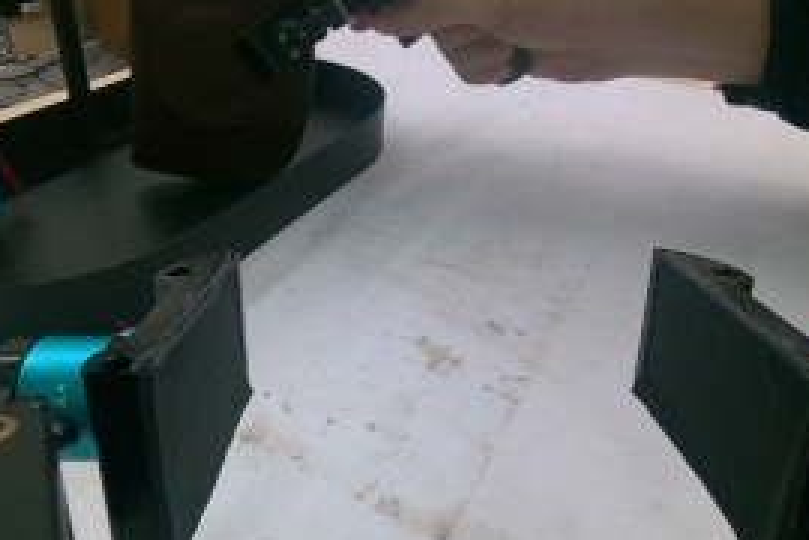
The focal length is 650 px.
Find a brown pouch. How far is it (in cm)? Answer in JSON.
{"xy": [217, 118], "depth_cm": 31.9}
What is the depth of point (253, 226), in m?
0.295
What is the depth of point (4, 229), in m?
0.306
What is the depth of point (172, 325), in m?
0.082
